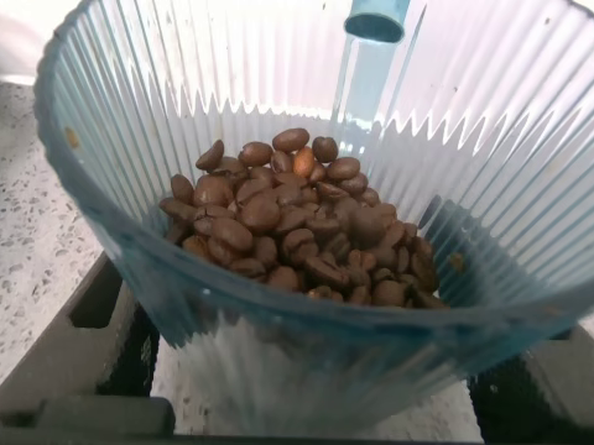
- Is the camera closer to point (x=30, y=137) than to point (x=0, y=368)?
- no
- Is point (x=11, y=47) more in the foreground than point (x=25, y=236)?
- no
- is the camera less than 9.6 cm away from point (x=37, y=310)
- no
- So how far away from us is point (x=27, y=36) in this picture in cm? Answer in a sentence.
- Measured from the camera, point (x=27, y=36) is 21.1 cm away.
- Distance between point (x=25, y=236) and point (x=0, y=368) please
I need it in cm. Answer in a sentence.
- The Euclidean distance from point (x=25, y=236) to point (x=0, y=368) measures 5.9 cm.
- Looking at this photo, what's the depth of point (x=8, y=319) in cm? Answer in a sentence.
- Point (x=8, y=319) sits 14.6 cm from the camera.
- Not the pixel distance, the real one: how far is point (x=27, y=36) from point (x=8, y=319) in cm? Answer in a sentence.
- From point (x=27, y=36) to point (x=8, y=319) it is 15.9 cm.
